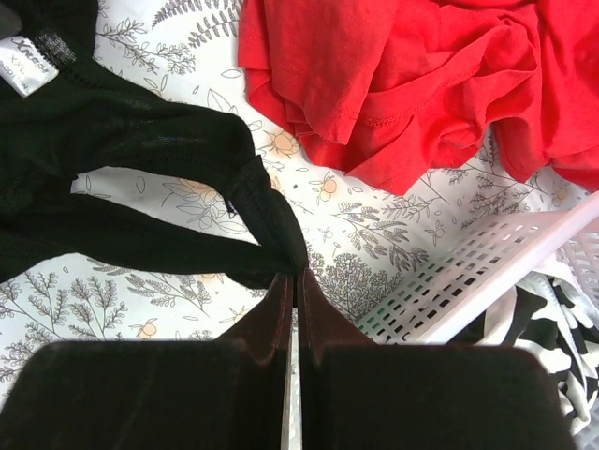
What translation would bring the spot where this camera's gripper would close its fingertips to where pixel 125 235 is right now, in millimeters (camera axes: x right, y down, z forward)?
(-79, -16, 19)

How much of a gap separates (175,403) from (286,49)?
0.682ft

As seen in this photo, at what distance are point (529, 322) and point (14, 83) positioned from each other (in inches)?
11.90

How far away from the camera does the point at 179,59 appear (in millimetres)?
220

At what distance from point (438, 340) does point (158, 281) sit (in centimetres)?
18.4

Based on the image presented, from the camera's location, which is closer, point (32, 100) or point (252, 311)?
point (252, 311)

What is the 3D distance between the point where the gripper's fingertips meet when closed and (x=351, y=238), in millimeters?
141

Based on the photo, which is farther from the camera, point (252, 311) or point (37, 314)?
point (37, 314)

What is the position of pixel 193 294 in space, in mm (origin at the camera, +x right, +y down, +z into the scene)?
(-77, 47, 264)

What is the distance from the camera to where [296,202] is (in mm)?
265

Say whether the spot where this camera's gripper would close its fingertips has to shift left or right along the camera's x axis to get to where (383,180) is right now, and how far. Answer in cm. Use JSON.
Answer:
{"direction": "right", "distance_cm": 5.2}

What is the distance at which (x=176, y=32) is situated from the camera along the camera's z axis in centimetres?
21.6

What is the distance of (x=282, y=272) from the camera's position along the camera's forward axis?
0.139 meters

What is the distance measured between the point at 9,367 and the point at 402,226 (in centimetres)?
29.7

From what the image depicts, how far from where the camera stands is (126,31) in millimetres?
209

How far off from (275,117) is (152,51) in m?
0.082

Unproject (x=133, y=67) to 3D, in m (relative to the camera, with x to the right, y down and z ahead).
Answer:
(-0.098, -0.095, 0.215)

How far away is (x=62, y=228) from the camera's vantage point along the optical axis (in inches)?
7.12

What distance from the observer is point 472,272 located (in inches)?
9.23

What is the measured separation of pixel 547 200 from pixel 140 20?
1.119ft

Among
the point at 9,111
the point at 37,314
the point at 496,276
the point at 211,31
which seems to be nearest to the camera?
the point at 9,111

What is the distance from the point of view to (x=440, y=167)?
0.907 feet

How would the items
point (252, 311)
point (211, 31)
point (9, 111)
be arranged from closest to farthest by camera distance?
point (252, 311) → point (9, 111) → point (211, 31)

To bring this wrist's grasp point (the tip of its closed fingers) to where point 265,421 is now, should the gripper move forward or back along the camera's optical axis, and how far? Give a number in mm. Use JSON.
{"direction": "back", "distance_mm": 95}

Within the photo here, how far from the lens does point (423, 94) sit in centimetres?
19.8

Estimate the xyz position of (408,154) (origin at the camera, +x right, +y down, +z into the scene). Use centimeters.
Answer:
(6.5, -4.5, 21.9)
